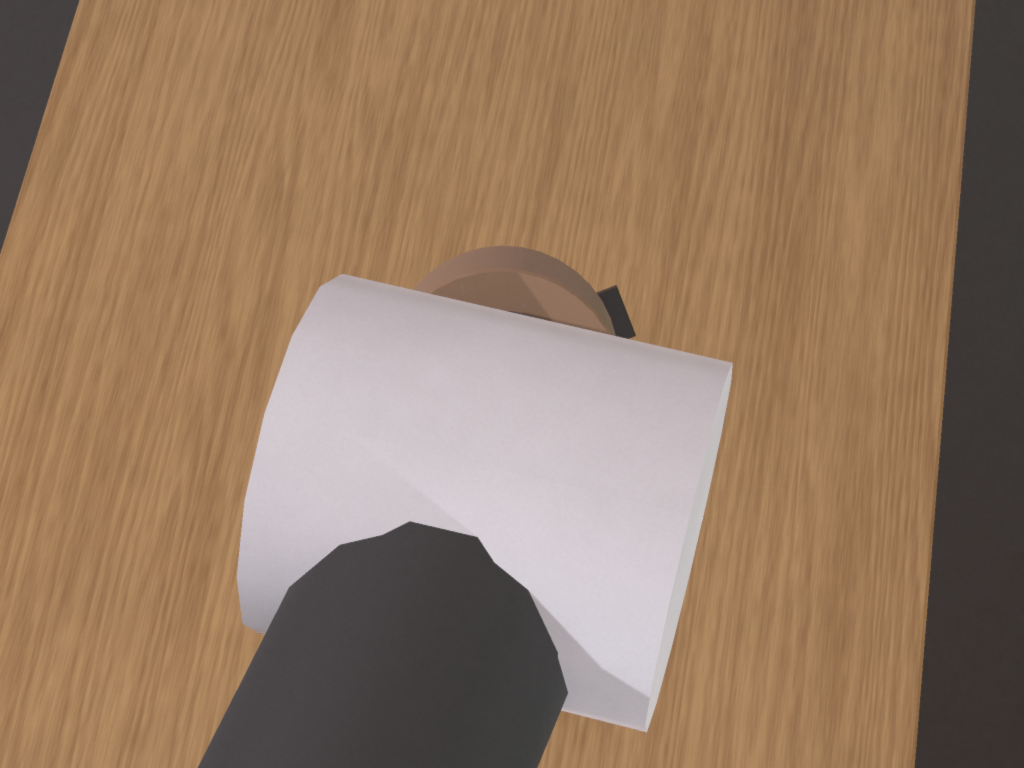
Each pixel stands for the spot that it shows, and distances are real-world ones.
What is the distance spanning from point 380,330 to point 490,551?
63mm

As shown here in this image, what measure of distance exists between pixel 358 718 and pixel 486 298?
0.239 m

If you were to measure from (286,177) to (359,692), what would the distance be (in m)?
0.802

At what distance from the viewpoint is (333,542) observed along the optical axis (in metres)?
0.498

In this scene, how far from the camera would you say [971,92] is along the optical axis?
2268 mm

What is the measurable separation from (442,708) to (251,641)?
65.6cm

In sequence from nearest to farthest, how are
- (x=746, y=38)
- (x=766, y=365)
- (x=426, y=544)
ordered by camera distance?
1. (x=426, y=544)
2. (x=766, y=365)
3. (x=746, y=38)

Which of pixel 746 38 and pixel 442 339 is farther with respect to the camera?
pixel 746 38

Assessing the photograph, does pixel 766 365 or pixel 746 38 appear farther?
pixel 746 38

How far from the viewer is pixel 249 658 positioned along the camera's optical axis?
1.109 metres

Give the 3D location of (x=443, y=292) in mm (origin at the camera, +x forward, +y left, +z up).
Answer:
(680, 22, 30)

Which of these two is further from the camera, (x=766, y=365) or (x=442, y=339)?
(x=766, y=365)

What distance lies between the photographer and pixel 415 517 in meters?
0.493

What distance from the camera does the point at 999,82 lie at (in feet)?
7.457

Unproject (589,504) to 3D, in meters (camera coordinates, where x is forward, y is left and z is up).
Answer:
(0.488, -0.018, -0.028)

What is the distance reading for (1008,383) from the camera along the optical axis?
2.111 m

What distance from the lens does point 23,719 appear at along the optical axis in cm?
109.6

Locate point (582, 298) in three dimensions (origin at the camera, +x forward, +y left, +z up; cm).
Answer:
(68.0, -2.3, 2.8)

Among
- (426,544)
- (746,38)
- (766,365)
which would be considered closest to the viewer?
(426,544)

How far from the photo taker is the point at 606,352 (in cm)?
51.4

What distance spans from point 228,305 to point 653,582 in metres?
0.750

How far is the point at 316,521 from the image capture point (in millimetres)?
497

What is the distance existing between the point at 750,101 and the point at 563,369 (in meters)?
0.781
